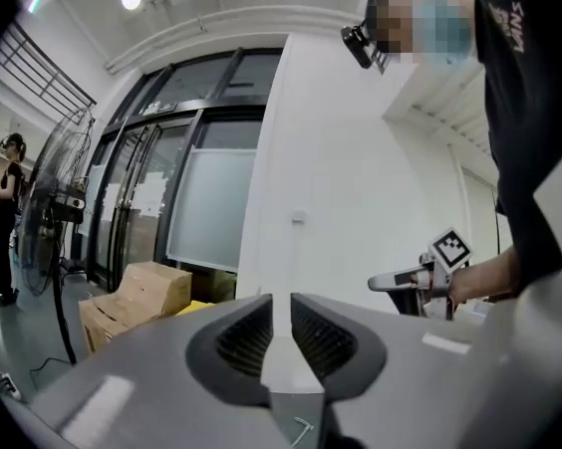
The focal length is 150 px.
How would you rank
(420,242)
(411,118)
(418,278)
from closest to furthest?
1. (418,278)
2. (420,242)
3. (411,118)

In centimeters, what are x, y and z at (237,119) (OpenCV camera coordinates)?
(-55.5, -132.3, 164.0)

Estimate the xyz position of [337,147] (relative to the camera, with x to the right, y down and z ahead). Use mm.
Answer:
(461, -633, 1111)

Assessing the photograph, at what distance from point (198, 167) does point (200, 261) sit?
100.3 centimetres

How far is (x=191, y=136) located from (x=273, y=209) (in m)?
1.398

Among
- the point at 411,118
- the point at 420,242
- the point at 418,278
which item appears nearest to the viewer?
the point at 418,278

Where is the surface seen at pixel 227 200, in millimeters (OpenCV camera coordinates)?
(-520, -233, 1415)

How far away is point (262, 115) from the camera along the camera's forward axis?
1.567 meters

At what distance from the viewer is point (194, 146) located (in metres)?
1.536

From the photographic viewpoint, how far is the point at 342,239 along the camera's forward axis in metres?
1.018

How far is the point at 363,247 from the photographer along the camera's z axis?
1008 millimetres

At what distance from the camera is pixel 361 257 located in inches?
39.33

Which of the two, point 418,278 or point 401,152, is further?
point 401,152

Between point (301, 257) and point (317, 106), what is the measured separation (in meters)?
1.374

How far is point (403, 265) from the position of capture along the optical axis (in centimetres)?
98.2

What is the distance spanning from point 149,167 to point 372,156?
8.159ft

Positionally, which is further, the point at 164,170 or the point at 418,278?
the point at 164,170

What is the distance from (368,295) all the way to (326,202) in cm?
75.8

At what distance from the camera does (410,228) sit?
1.021m

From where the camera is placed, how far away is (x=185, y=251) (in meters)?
1.373

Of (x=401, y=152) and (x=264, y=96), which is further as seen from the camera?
(x=264, y=96)

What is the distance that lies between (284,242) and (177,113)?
2221 mm

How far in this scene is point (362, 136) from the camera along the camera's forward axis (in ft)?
3.698
